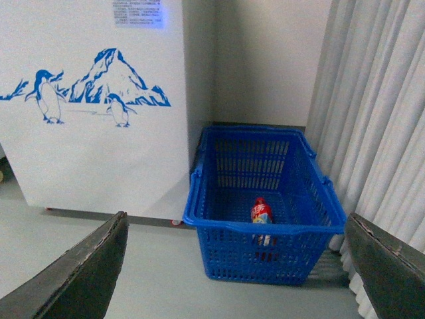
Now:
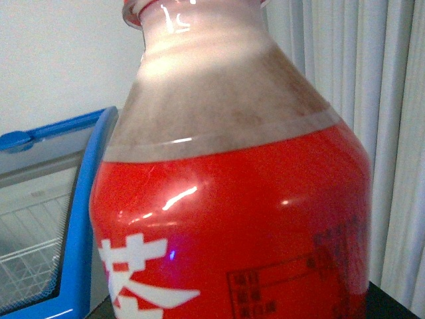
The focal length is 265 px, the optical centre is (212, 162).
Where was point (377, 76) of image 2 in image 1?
out of view
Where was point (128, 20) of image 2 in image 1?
out of view
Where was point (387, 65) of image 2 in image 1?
out of view
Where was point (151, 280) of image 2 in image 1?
out of view
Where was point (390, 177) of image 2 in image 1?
out of view
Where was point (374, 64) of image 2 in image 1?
out of view
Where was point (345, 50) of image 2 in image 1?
out of view
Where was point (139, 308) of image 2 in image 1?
out of view
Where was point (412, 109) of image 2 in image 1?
out of view
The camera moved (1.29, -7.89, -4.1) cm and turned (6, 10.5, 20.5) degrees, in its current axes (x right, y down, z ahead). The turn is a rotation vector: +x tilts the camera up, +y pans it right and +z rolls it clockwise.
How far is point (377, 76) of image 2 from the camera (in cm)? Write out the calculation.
Same point in image 1: out of view, so can't triangulate
Estimated depth ≈ 35.6 cm
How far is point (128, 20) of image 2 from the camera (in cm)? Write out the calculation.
Same point in image 1: out of view, so can't triangulate
Estimated depth ≈ 7.8 cm
